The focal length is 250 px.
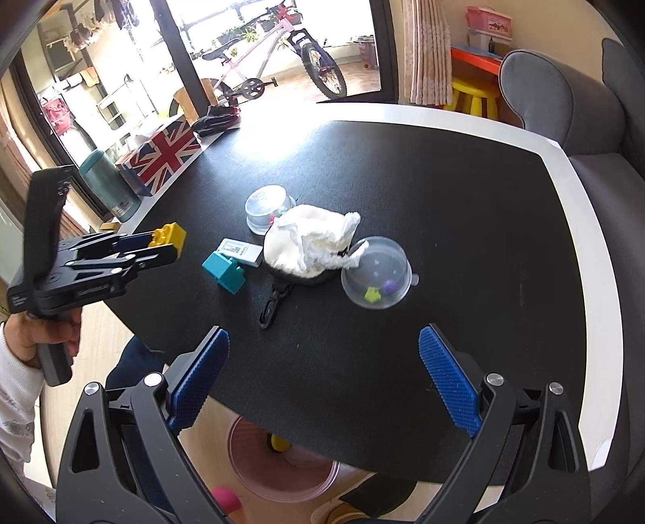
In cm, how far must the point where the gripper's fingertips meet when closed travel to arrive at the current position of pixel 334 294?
8.1

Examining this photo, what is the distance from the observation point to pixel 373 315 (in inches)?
7.54

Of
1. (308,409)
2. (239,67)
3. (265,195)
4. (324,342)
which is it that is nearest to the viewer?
(308,409)

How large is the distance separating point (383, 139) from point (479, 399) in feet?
1.172

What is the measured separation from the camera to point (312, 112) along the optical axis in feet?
1.443

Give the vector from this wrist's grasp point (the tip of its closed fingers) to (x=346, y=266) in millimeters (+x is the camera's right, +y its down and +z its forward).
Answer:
(17, -33, 53)

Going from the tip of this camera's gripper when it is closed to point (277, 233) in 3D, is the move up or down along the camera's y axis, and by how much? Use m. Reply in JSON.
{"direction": "up", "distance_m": 0.063}

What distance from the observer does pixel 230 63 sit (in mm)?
1098

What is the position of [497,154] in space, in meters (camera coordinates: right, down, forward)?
(0.258, -0.157, 0.274)

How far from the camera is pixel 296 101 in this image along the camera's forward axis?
54.96 inches

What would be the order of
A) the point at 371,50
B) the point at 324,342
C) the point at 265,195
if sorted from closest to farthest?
the point at 324,342 < the point at 265,195 < the point at 371,50

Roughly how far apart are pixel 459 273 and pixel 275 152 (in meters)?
0.318

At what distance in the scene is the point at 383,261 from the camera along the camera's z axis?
7.44 inches

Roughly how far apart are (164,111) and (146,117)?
23.9cm

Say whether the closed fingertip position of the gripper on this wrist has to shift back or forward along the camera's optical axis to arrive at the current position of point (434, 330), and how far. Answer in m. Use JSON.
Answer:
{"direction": "back", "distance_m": 0.029}

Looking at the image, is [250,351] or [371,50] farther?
[371,50]

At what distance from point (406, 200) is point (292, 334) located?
181mm

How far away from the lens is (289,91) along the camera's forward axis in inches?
58.23

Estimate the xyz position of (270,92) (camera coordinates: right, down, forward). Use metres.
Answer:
(-0.350, -1.141, 1.367)

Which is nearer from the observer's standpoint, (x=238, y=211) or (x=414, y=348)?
(x=414, y=348)

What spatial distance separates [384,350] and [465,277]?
0.095 m

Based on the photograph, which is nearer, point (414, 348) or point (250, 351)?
point (414, 348)

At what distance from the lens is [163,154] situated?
389 millimetres

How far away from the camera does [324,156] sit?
0.330 m

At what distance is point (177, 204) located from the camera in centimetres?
35.0

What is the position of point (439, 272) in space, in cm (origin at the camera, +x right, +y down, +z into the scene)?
(10.2, 1.0, 19.9)

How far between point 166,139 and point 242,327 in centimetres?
42.5
